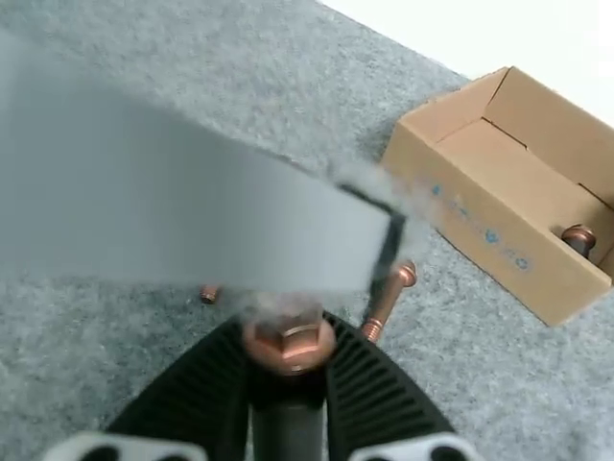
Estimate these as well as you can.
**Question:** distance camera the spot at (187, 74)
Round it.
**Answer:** 13 inches

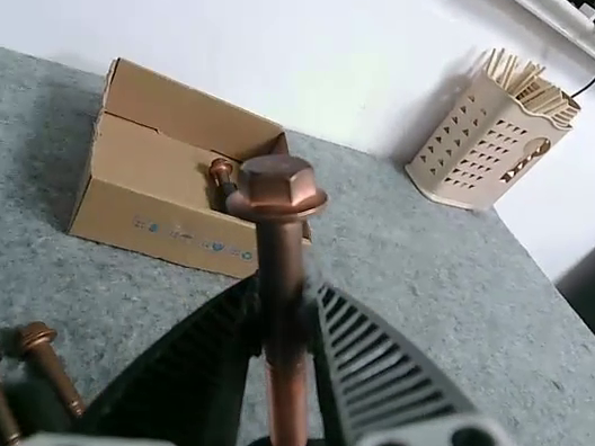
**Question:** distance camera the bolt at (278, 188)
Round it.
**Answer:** 4 inches

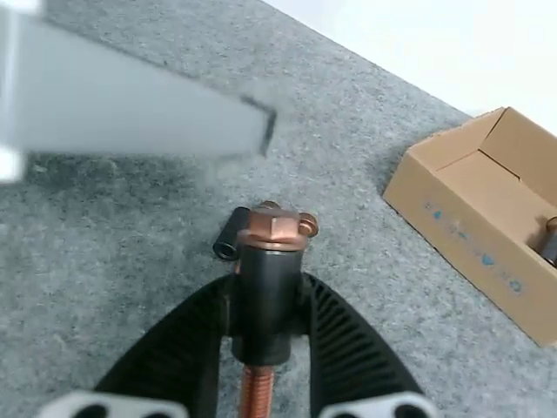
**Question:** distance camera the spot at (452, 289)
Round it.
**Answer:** 11 inches

